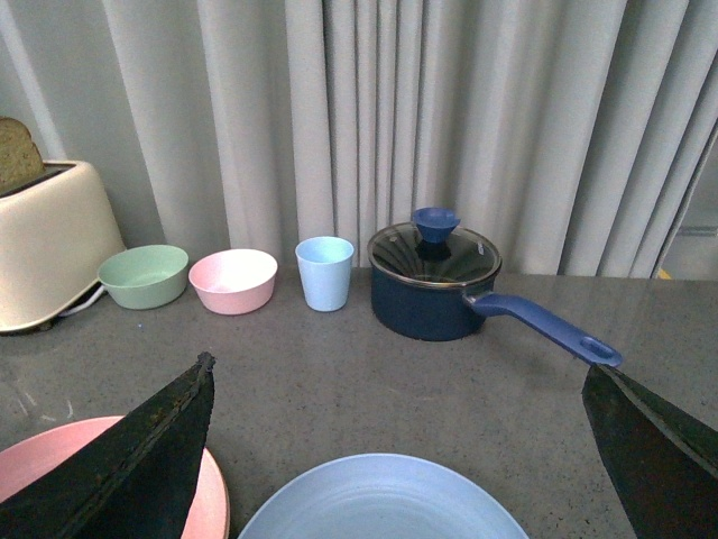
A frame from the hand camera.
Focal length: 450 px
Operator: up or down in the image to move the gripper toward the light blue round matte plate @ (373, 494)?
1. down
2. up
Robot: 1
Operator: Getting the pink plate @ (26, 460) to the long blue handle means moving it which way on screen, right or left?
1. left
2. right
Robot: 2
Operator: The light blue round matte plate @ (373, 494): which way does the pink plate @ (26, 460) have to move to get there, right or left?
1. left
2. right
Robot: 2
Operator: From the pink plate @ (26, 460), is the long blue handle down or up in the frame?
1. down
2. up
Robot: 2
